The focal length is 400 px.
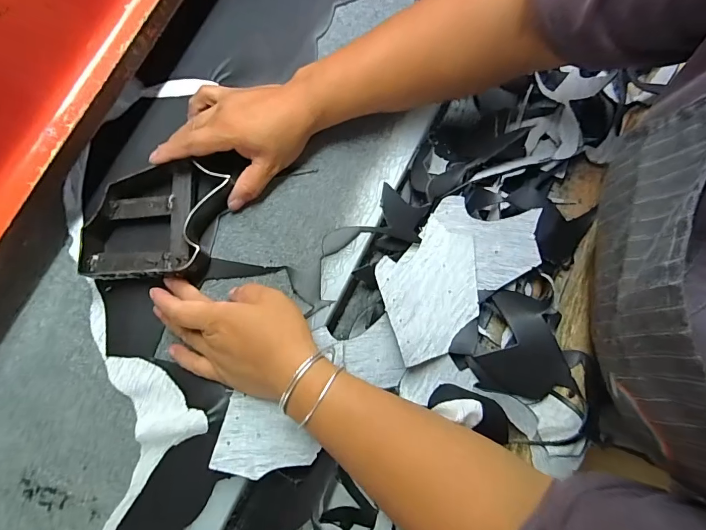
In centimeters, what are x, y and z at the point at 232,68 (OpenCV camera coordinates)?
(-12.9, -20.9, 42.3)

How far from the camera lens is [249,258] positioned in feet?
1.264

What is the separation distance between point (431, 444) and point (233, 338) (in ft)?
0.558

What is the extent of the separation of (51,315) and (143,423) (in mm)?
141

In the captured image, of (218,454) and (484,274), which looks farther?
(484,274)

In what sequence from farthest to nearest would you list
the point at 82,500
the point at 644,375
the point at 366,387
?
the point at 82,500 → the point at 366,387 → the point at 644,375

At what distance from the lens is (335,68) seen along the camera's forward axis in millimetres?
359

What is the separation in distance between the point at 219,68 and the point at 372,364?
34.7 centimetres

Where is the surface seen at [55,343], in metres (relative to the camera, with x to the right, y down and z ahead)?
(-0.278, 0.073, 0.371)

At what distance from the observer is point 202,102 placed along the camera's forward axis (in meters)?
0.392

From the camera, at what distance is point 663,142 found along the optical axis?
0.231 m

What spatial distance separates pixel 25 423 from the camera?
355mm

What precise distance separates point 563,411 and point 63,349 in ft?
1.468

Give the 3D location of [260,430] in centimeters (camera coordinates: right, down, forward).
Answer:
(-8.1, 14.5, 34.8)

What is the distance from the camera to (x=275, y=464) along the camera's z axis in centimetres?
33.9

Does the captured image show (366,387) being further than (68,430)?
No

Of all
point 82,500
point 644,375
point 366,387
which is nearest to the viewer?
point 644,375

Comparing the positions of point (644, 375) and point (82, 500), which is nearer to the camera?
point (644, 375)

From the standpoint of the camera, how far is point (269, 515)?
350mm

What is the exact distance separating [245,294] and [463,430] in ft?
0.687

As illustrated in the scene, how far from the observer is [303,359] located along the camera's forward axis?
0.309 m

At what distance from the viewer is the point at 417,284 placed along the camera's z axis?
0.380m

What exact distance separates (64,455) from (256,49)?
1.434 ft
